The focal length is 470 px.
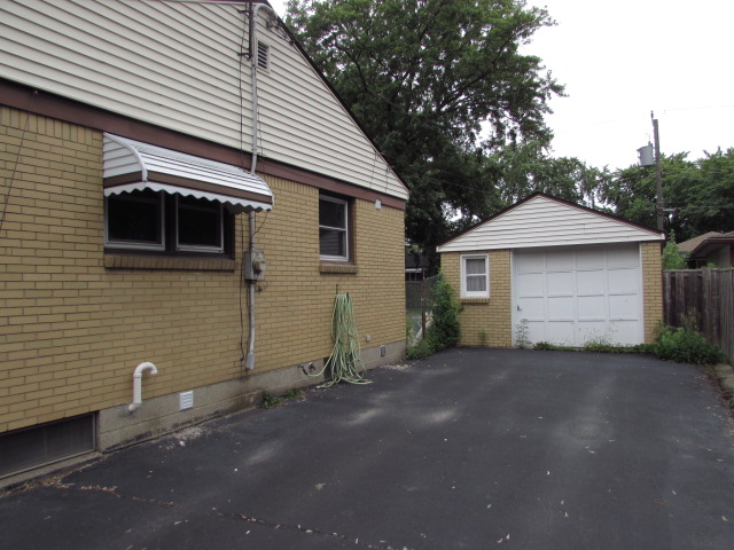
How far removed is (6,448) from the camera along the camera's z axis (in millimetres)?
3756

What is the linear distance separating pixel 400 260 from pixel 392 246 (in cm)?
38

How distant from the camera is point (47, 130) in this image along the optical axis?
161 inches

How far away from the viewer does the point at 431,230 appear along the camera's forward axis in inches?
896

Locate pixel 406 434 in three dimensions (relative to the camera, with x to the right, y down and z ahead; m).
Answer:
(0.43, 1.74, 5.14)

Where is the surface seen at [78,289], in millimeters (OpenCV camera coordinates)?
(-2570, 128, 4215)

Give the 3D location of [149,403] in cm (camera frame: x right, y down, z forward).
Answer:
(-222, 132, 483)

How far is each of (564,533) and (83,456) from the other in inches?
158

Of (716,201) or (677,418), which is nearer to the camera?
(677,418)

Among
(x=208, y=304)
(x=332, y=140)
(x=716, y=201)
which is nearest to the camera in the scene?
(x=208, y=304)

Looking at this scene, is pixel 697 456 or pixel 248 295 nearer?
pixel 697 456

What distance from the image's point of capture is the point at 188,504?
350 centimetres

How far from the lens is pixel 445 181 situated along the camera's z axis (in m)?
23.1

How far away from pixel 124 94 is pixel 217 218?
168 cm

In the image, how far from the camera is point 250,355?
5.90m

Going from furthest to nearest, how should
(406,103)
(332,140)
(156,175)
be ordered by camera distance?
(406,103)
(332,140)
(156,175)

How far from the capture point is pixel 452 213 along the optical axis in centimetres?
2552

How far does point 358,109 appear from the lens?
22.0 meters

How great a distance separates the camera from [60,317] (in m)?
4.07

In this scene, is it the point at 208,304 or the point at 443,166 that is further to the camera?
the point at 443,166

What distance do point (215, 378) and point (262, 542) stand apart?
112 inches

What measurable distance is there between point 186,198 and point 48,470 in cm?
299

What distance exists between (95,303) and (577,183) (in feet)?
166
